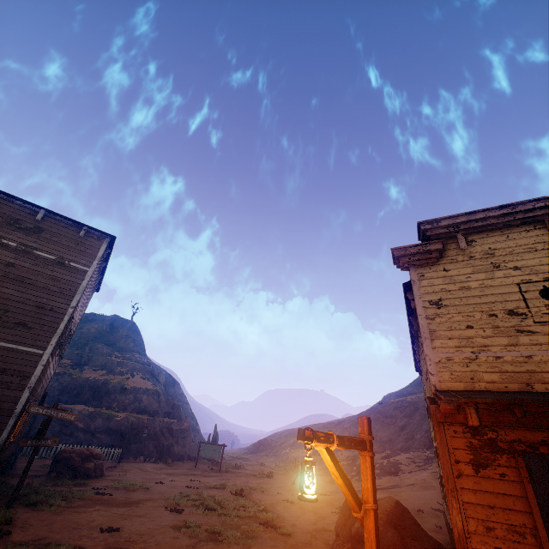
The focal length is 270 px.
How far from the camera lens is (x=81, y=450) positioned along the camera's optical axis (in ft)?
54.2

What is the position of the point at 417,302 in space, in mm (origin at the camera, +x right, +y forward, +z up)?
(3839, 7379, -749)

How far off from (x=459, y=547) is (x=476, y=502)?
1950mm

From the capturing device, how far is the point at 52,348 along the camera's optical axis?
37.1 feet

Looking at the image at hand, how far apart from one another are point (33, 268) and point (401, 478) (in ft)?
95.9

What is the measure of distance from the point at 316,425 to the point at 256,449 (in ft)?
51.1

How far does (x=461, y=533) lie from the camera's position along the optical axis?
3760 mm

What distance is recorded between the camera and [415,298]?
745cm

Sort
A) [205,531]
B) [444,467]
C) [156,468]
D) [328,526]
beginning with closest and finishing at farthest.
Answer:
[444,467]
[205,531]
[328,526]
[156,468]

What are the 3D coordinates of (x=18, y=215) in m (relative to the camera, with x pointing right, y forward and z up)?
(-11.58, 12.41, 2.66)

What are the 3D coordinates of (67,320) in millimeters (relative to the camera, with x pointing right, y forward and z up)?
(-9033, 11969, -2001)

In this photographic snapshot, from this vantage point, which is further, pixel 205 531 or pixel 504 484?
pixel 205 531

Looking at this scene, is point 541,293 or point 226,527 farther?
point 226,527

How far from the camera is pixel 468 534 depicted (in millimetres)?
4918

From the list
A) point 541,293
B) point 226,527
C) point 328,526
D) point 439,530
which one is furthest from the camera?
point 439,530

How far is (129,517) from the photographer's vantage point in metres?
10.1

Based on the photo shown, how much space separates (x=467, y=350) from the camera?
638cm

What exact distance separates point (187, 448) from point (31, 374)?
86.2 feet

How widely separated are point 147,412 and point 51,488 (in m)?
20.4

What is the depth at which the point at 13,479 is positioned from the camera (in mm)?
13219

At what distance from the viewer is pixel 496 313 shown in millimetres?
6508

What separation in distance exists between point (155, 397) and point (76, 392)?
8170 mm

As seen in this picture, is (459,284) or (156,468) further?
(156,468)
